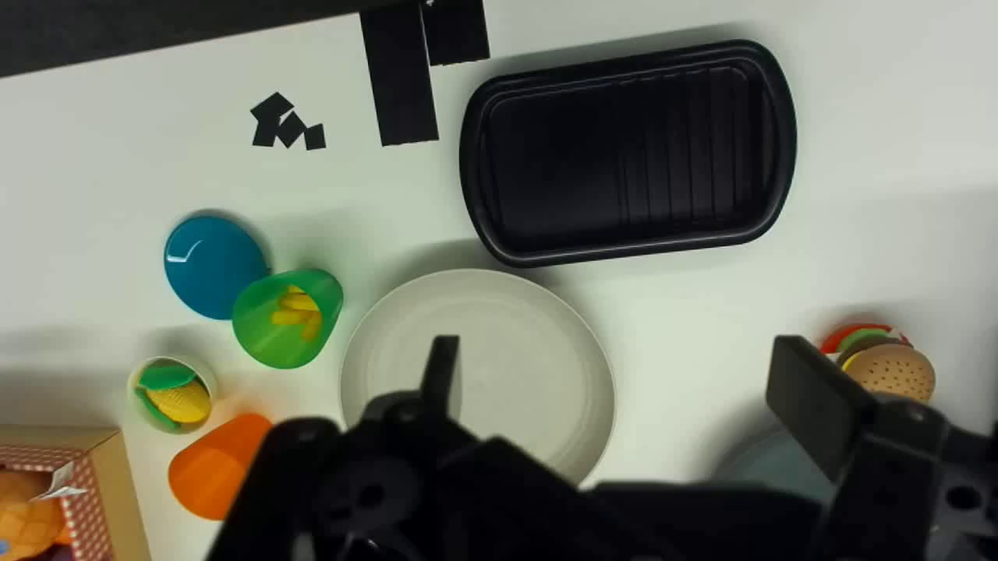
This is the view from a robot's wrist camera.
The green cup or the black tray at [561, 172]: which is more compact in the real world?

the green cup

quick one: does the blue lid move right or left to get to the plate at [538, 335]?

right

In the camera's frame, what displacement brings the green cup at [254, 316] to where the black tray at [561, 172] is? Give left/right, up/down and forward/back.

right by 25.0cm, up by 11.9cm, forward by 0.9cm

is the blue lid down or up from the black tray at [561, 172] in the photo? one word answer

down

To get to the plate at [538, 335], what vertical direction in the photo does the black tray at [561, 172] need to move in?

down

